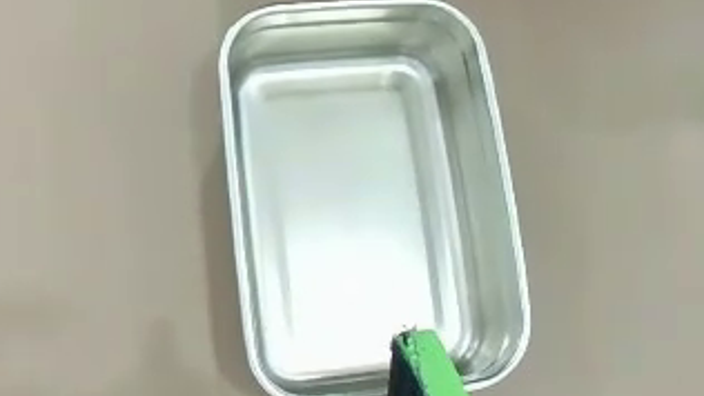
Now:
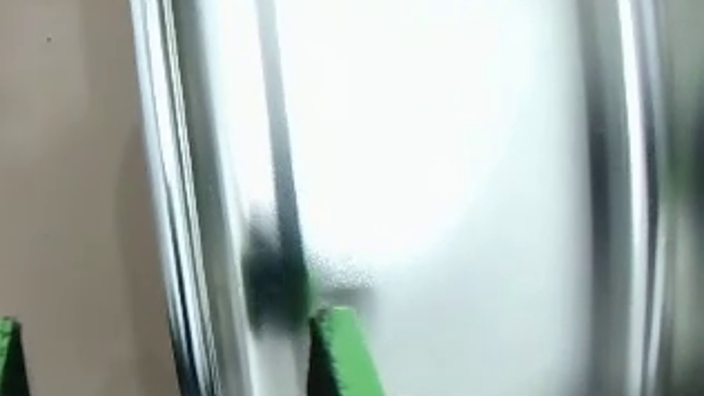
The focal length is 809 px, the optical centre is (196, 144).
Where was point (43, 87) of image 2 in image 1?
[163, 145]
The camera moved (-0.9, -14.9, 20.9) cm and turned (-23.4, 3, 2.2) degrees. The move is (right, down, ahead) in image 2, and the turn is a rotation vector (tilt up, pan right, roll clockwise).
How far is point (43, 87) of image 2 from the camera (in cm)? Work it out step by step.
Same point in image 1: (163, 145)
Lens distortion: small
Without the rotation = (163, 145) rotated by (23.4, -3, -2.2) degrees = (108, -203)
Parallax in y = -203 - 87 = -290 px
Pixels from centre = -203 - 144 = -347 px
Depth = (focal length × move down - pixels from centre × move ahead) / parallax = (809 × (-14.9) - (-347) × 20.9) / (-290) = (-12054.1 - (-7252.3)) / (-290) = -4801.8 / (-290) = 16.6 cm
